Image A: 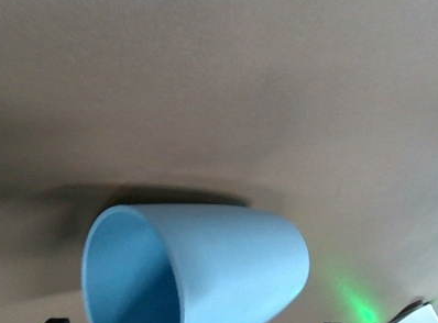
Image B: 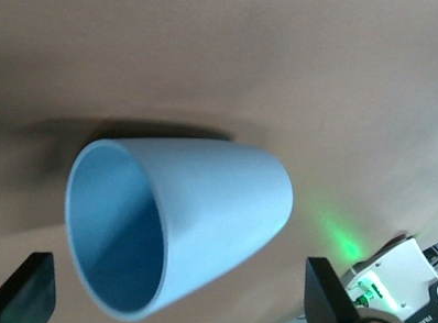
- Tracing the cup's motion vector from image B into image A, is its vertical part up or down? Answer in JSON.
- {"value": "down"}
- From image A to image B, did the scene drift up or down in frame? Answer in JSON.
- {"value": "up"}
